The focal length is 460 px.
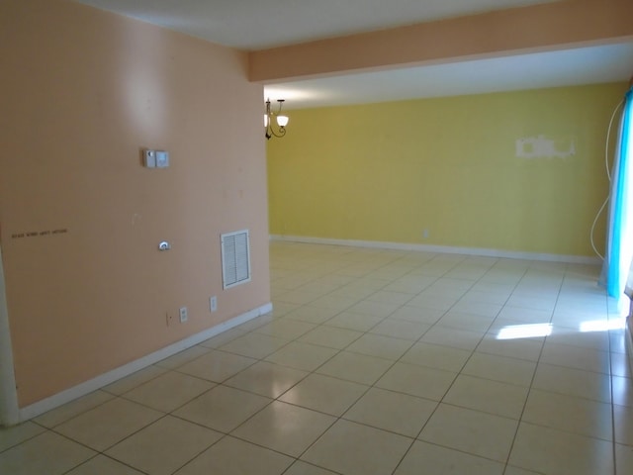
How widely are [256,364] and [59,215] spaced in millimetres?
1590

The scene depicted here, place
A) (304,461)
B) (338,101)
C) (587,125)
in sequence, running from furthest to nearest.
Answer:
(338,101)
(587,125)
(304,461)

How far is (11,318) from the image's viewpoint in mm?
2414

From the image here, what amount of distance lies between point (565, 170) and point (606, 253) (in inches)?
56.1

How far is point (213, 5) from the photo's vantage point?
108 inches

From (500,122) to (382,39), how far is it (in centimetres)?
384

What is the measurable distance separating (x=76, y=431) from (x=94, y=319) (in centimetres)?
67

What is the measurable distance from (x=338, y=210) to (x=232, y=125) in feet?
14.1

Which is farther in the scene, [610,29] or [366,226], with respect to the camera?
[366,226]

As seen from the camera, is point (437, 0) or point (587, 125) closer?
point (437, 0)

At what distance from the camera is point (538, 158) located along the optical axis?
635 cm

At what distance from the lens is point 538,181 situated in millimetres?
6383

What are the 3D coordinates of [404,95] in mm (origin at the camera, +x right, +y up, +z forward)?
(1253, 2032, 6566)

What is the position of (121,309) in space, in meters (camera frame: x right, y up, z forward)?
(-1.28, -0.47, 3.00)

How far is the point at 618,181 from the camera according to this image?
4.75 metres

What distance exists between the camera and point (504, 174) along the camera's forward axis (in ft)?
21.6

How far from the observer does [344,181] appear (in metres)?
7.83

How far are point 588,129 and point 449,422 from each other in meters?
5.13

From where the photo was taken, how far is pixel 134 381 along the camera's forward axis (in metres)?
3.00

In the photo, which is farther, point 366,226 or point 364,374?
point 366,226

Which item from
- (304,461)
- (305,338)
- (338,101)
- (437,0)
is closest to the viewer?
(304,461)

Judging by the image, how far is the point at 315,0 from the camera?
2.67 metres

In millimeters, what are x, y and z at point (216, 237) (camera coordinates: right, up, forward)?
(-820, 4, 3746)
